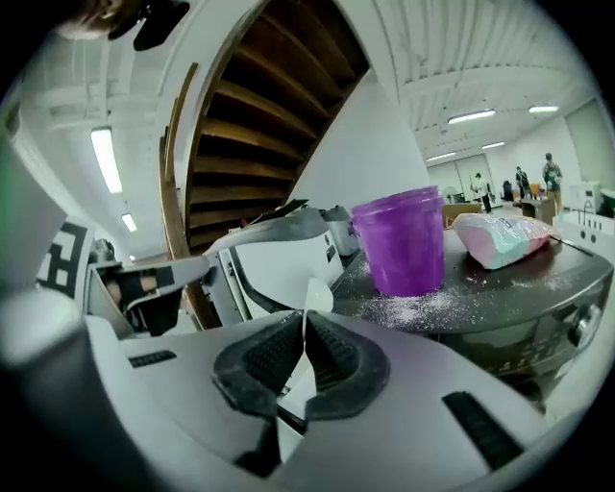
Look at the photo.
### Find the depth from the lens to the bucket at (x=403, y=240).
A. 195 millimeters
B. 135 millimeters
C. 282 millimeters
A.

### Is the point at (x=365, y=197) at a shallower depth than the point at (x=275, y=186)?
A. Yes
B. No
A.

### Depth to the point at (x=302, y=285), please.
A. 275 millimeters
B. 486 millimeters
B.

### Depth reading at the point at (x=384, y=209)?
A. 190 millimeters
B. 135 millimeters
A.

